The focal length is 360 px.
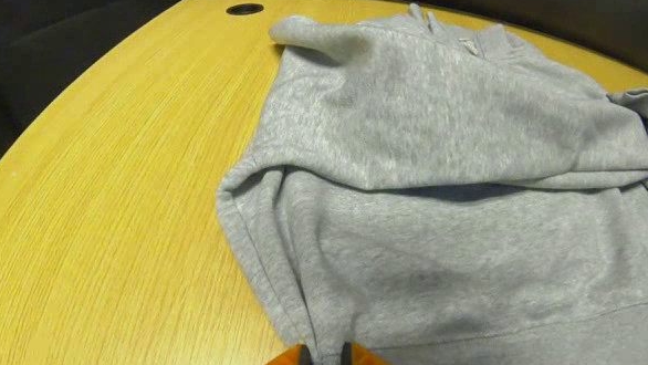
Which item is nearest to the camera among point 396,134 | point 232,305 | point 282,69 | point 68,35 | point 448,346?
point 448,346

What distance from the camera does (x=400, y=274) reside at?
0.563ft

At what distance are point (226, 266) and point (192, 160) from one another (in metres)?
0.097

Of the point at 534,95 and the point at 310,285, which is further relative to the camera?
the point at 534,95

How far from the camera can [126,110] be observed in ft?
0.931

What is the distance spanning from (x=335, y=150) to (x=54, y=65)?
59.9cm

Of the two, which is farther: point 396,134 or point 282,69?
point 282,69

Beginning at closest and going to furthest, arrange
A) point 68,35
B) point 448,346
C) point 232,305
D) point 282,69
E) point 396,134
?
1. point 448,346
2. point 232,305
3. point 396,134
4. point 282,69
5. point 68,35

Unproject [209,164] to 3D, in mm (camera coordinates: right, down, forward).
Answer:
(-81, -15, 241)

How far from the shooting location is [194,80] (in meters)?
0.315

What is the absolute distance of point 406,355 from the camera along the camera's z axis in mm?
143

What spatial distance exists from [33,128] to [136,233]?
21.6 cm

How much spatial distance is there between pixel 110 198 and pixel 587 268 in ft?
1.053

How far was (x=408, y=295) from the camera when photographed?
0.539 feet

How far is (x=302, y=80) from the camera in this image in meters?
0.258

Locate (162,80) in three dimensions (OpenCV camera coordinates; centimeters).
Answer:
(-16.2, -11.8, 31.7)

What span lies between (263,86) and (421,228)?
0.204 m

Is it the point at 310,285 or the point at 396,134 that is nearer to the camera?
the point at 310,285

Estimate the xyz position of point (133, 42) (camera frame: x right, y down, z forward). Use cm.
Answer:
(-24.9, -21.1, 38.3)

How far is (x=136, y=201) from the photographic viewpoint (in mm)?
216

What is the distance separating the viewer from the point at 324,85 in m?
0.254

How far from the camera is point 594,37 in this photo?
441 mm
